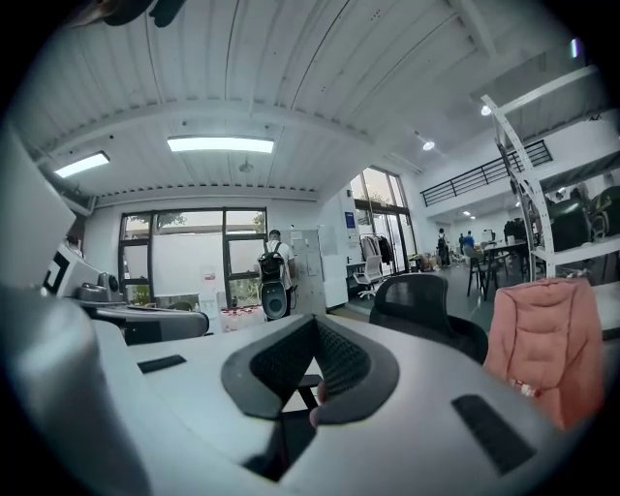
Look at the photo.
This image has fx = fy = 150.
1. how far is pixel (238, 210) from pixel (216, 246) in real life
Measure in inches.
about 38.3 in
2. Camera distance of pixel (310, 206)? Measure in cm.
about 366.0 cm
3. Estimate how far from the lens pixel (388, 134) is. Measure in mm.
about 1603 mm
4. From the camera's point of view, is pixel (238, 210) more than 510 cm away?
no
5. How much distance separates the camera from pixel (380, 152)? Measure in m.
about 1.860 m
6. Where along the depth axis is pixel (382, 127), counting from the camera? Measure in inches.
about 64.8 in
